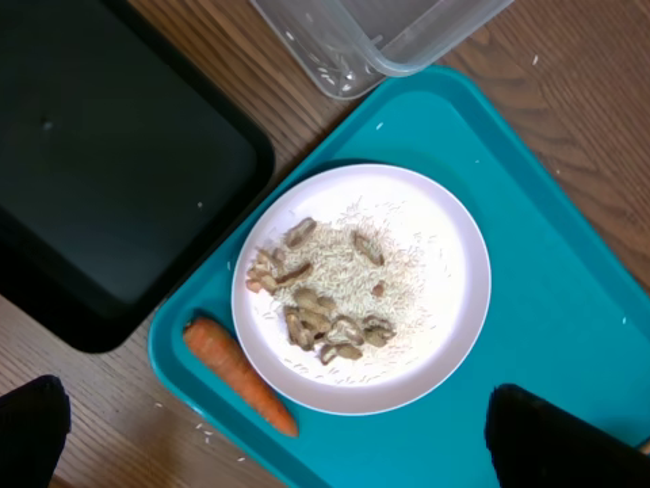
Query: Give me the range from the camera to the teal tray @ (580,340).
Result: ~35.6 centimetres
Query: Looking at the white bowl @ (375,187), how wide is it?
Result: ~18.8 centimetres
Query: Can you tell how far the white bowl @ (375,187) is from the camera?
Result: ~31.0 centimetres
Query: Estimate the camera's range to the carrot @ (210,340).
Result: ~30.2 centimetres
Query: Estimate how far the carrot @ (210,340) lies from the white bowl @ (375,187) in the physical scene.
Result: ~15.7 centimetres
